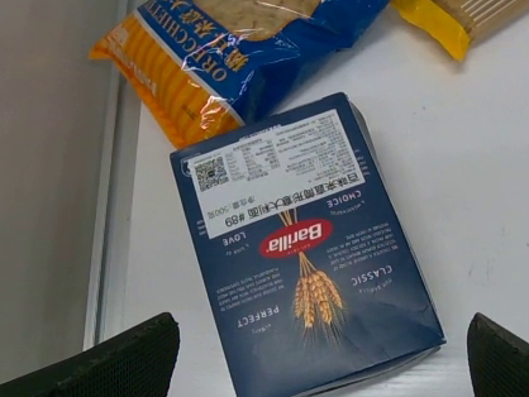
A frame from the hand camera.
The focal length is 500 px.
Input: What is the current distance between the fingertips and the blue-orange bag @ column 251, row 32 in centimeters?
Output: 33.7 centimetres
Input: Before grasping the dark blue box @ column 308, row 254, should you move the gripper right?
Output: no
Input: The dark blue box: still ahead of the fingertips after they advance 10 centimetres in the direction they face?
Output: yes
